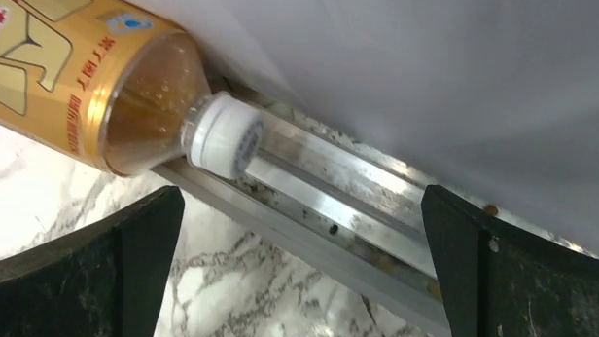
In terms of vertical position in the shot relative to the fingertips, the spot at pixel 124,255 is further down.
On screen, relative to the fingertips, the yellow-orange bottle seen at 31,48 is higher.
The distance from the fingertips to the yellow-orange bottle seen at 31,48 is 0.106 meters.
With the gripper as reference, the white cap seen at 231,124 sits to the left.
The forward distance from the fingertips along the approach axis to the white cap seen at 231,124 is 0.018 meters.
